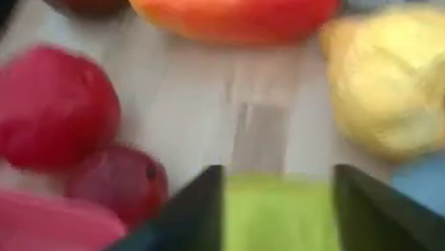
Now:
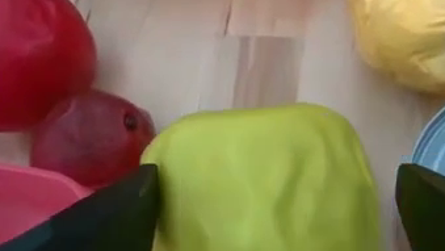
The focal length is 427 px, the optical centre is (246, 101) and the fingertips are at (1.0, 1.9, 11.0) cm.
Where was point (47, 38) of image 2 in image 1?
[86, 102]
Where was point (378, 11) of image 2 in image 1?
[349, 95]
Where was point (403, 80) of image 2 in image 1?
[368, 146]
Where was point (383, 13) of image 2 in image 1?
[353, 98]
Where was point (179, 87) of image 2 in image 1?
[187, 142]
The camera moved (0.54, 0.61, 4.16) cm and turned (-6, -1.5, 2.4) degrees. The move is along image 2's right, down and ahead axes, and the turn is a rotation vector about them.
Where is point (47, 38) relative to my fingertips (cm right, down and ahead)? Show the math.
Same point in image 1: (86, 102)
Lens distortion: small
Corrected for the turn = (86, 102) rotated by (6, 1.5, -2.4) degrees = (97, 64)
Disparity in x = 97 - 47 = 50 px
Pixels from centre = 97 - 246 = -149 px
Depth = (focal length * move right - pixels from centre * move ahead) / disparity = (427 * 0.54 - (-149) * 4.16) / 50 = (230.58 - (-619.84)) / 50 = 850.42 / 50 = 17.0 cm
Right of the camera = (x - centre x) * depth / focal length = (47 - 246) * 17.0 / 427 = -7.9 cm
Down from the camera = (y - centre y) * depth / focal length = (38 - 101) * 17.0 / 427 = -2.5 cm
Offset = (right, down, depth) - fingertips = (-7.9, -2.5, 17.0) - (1.0, 1.9, 11.0) = (-8.9, -4.4, 6.0) cm
If I closed now, would that point be between the fingertips? no
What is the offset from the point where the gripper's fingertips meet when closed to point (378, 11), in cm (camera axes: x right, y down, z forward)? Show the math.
Same point in image 1: (349, 95)
Lens distortion: small
Corrected for the turn = (349, 95) rotated by (6, 1.5, -2.4) degrees = (360, 45)
Disparity in y = 45 - 11 = 34 px
Pixels from centre = 45 - 101 = -56 px
Depth = (focal length * move down - pixels from centre * move ahead) / disparity = (427 * 0.61 - (-56) * 4.16) / 34 = (260.47 - (-232.96)) / 34 = 493.43 / 34 = 14.5 cm
Right of the camera = (x - centre x) * depth / focal length = (378 - 246) * 14.5 / 427 = 4.5 cm
Down from the camera = (y - centre y) * depth / focal length = (11 - 101) * 14.5 / 427 = -3.1 cm
Offset = (right, down, depth) - fingertips = (4.5, -3.1, 14.5) - (1.0, 1.9, 11.0) = (3.5, -5.0, 3.5) cm
If I closed now, would that point be between the fingertips? no
